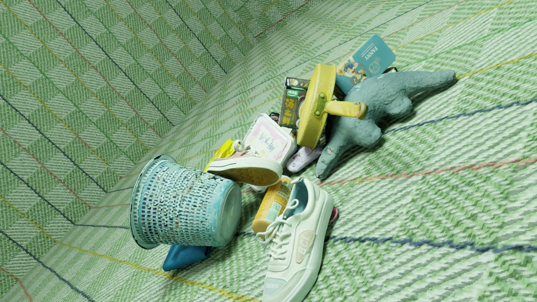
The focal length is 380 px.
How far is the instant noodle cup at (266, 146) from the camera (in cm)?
98.6
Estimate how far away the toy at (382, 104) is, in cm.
83.0
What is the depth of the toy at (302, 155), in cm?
93.9
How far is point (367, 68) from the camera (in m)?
0.92
